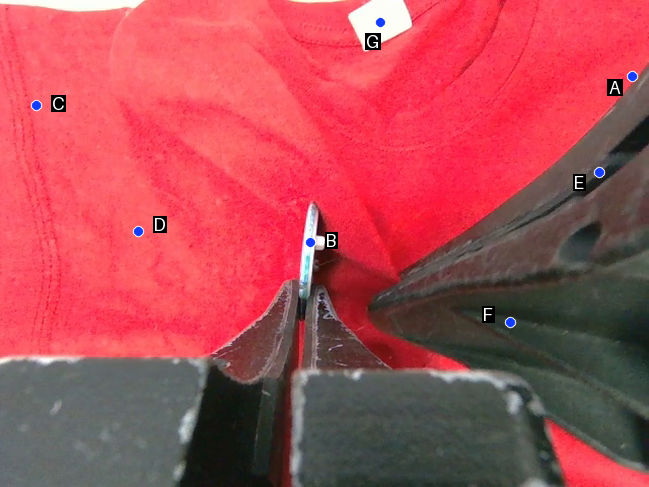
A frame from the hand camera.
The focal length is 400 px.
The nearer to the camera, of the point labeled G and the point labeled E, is the point labeled E.
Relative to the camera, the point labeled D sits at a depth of 19.9 cm.
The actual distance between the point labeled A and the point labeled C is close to 31.1 cm.
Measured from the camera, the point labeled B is 12.6 cm away.
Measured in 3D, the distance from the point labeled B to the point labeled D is 11.5 cm.
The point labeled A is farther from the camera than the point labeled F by 11.7 cm.
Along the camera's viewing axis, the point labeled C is 19.3 cm out.
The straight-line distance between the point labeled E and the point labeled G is 16.6 cm.
